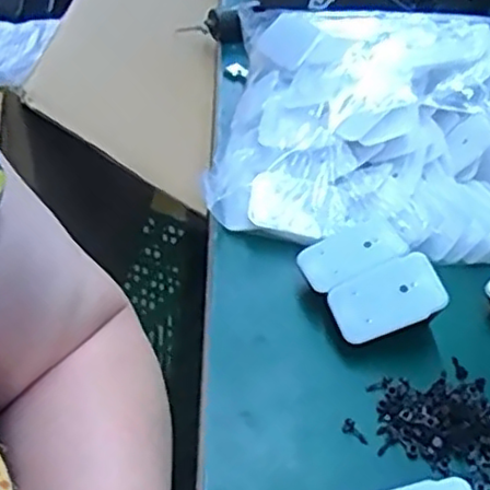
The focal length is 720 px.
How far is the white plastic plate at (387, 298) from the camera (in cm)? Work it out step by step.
Opposite edges: (335, 322), (438, 277)
Actual size ~ 7.3 cm
Size in pixels = sqrt((438 - 335)**2 + (322 - 277)**2) = 112 px
Distance from the camera = focal length * actual size / size in pixels = 720 * 7.3 / 112 = 46.9 cm
